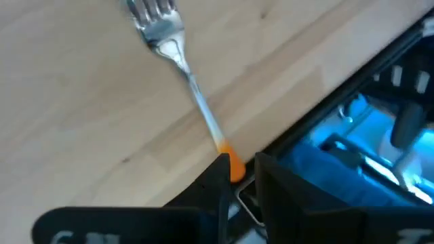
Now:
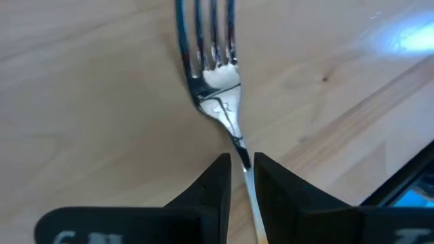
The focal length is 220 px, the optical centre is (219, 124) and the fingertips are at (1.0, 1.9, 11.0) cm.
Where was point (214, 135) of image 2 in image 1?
[168, 72]
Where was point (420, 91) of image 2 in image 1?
[353, 19]
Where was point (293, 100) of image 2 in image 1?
[236, 37]
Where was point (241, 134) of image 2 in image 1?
[190, 70]
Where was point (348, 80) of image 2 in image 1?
[285, 16]
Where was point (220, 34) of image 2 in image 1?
out of view
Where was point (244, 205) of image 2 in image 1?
[201, 123]
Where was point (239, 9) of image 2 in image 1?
out of view
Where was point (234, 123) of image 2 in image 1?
[184, 62]
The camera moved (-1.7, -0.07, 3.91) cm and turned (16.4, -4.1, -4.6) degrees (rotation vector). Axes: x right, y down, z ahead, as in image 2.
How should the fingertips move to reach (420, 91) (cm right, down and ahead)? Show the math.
Match in image 1: (353, 19)
Lens distortion: small
Without the rotation = (353, 19) rotated by (-16.4, 4.1, 4.6) degrees = (369, 97)
Disparity in x = 369 - 420 = -51 px
Pixels from centre = 369 - 219 = 150 px
Depth = (focal length * move right - pixels from centre * move ahead) / disparity = (220 * (-1.7) - 150 * 3.91) / (-51) = (-374 - 586.5) / (-51) = -960.5 / (-51) = 18.8 cm
Right of the camera ≈ 17.5 cm
Down from the camera ≈ -2.9 cm
Offset = (right, down, depth) - fingertips = (17.5, -2.9, 18.8) - (1.0, 1.9, 11.0) = (16.5, -4.8, 7.8) cm
Between the fingers? no
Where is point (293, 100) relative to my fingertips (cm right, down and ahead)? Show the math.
Match in image 1: (236, 37)
Lens distortion: small
Without the rotation = (236, 37) rotated by (-16.4, 4.1, 4.6) degrees = (254, 106)
Disparity in x = 254 - 293 = -39 px
Pixels from centre = 254 - 219 = 35 px
Depth = (focal length * move right - pixels from centre * move ahead) / disparity = (220 * (-1.7) - 35 * 3.91) / (-39) = (-374 - 136.85) / (-39) = -510.85 / (-39) = 13.1 cm
Right of the camera = (x - centre x) * depth / focal length = (293 - 219) * 13.1 / 220 = 4.4 cm
Down from the camera = (y - centre y) * depth / focal length = (100 - 124) * 13.1 / 220 = -1.4 cm
Offset = (right, down, depth) - fingertips = (4.4, -1.4, 13.1) - (1.0, 1.9, 11.0) = (3.4, -3.3, 2.1) cm
Between the fingers? no
